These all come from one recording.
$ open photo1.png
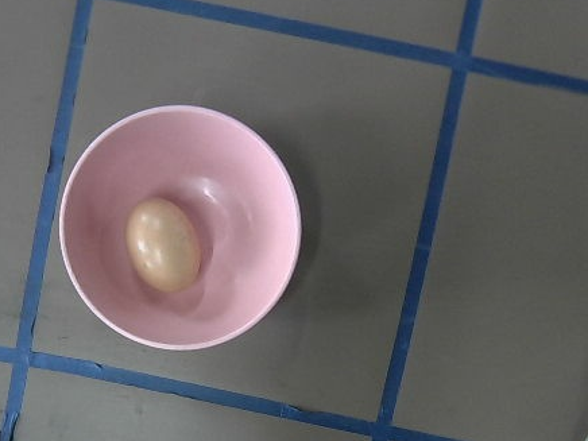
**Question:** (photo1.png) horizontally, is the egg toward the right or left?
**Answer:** left

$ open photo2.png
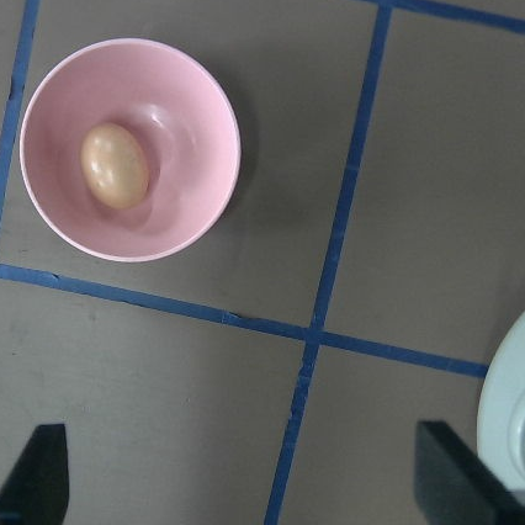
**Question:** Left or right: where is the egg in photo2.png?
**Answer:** left

